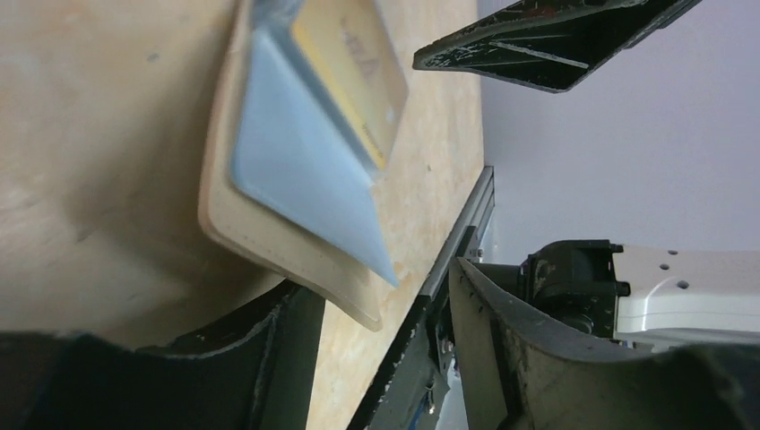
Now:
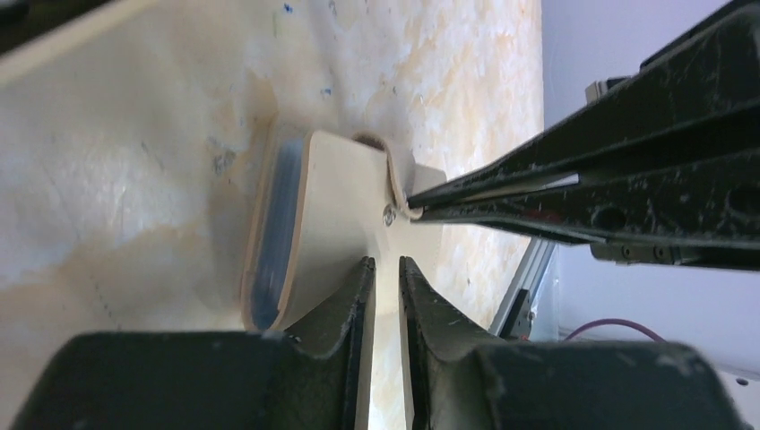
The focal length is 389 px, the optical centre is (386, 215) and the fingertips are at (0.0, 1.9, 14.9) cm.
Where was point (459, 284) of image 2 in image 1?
[421, 162]
